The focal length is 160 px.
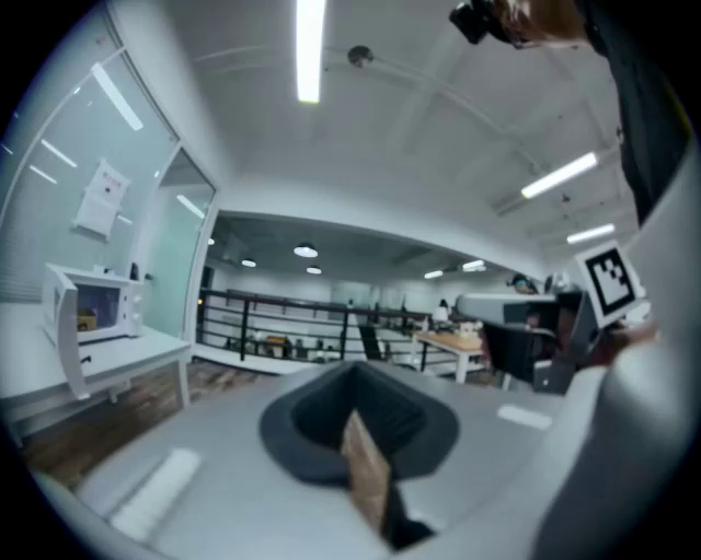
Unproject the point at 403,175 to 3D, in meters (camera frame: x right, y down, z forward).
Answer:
(0.896, -1.856, 2.554)

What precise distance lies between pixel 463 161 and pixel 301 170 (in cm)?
288.5

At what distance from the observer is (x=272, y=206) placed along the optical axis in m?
2.070

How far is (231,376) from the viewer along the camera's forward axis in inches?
63.15

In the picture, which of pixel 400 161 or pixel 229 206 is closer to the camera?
pixel 229 206

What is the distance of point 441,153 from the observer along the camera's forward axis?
7.583ft

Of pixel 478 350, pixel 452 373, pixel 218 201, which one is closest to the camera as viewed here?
pixel 478 350

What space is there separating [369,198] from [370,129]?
1.235 metres

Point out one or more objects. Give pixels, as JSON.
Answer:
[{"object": "microwave", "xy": [94, 312]}]

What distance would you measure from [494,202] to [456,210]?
1.573 m

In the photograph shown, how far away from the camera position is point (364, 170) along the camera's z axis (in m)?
2.415

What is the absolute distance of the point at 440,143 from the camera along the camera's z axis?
2126 mm

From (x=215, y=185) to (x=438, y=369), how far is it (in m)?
4.361

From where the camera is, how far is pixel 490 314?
0.131m

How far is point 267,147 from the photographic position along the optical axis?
2150mm

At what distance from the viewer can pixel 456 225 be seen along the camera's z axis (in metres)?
2.657

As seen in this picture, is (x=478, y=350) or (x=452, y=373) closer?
(x=478, y=350)

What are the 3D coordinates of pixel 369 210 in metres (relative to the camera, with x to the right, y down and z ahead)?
(0.252, -1.042, 2.330)
